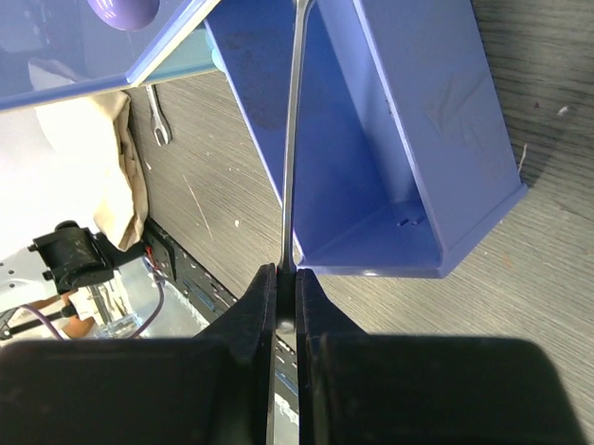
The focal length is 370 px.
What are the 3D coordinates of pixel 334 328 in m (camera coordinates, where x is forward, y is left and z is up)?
(0.082, -0.008, -0.023)

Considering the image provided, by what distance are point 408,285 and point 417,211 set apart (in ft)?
0.232

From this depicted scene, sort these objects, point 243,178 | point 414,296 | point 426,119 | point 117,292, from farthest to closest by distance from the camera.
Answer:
point 117,292 → point 243,178 → point 414,296 → point 426,119

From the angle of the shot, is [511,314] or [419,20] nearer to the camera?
[419,20]

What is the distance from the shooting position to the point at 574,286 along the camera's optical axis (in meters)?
0.161

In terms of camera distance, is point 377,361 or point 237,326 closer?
point 377,361

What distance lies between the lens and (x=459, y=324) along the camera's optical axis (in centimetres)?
21.5

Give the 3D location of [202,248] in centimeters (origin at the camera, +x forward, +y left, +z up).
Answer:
(45.4, 11.6, -3.2)

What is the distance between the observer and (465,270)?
0.197 m

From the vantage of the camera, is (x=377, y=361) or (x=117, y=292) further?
(x=117, y=292)

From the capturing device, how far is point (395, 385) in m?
0.031

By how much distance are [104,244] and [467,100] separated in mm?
548

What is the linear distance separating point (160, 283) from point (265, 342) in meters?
0.623

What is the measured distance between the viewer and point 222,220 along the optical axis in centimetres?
38.5

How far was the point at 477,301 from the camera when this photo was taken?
0.199m

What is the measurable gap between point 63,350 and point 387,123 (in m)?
0.187

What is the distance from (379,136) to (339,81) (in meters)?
0.036

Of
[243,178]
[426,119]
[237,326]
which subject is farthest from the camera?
[243,178]

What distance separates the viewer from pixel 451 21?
13.1 centimetres

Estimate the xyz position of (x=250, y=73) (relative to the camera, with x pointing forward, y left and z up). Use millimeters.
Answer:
(162, 20, 65)

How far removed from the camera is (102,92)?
19.9cm

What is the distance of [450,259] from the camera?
0.117 meters

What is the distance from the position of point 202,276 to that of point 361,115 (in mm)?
359
